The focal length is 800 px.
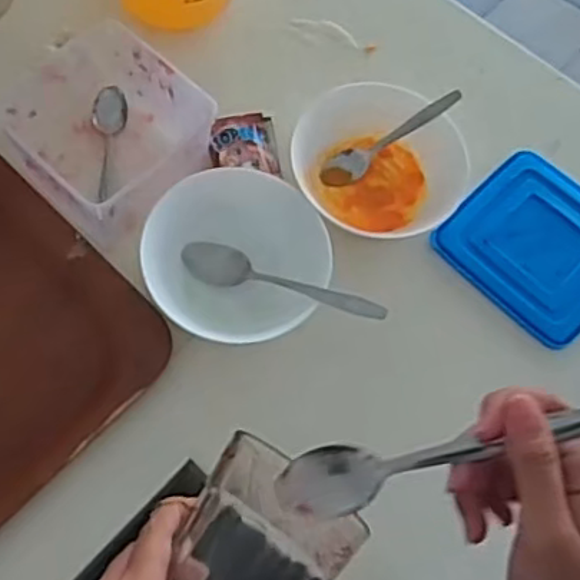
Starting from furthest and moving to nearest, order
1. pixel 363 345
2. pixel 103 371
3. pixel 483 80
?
1. pixel 483 80
2. pixel 363 345
3. pixel 103 371

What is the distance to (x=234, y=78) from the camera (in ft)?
2.46

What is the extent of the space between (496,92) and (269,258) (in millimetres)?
299

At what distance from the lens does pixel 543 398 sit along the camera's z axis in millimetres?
352

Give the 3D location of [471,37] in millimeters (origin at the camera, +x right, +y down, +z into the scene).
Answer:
(175, -244, 775)

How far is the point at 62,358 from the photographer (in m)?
0.62

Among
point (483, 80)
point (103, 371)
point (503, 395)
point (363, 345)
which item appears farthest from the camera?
point (483, 80)

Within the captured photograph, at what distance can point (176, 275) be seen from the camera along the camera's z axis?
0.64 m

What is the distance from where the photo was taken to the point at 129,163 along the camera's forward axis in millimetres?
686

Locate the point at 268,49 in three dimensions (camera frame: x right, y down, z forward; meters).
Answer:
(-0.020, -0.232, 0.756)

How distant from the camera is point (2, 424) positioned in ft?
2.00

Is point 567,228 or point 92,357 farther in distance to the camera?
point 567,228

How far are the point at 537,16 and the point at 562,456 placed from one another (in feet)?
5.35

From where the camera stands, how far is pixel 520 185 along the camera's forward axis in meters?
0.72

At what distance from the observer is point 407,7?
0.77m

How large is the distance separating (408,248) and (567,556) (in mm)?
367

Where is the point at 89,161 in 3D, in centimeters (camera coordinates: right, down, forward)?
(-17.5, -11.2, 68.1)

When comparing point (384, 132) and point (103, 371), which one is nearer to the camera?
point (103, 371)

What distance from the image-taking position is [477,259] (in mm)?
682

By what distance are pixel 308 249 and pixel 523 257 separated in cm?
18.5

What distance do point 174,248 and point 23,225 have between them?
4.98 inches

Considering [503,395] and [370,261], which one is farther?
[370,261]

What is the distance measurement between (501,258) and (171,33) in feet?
1.22
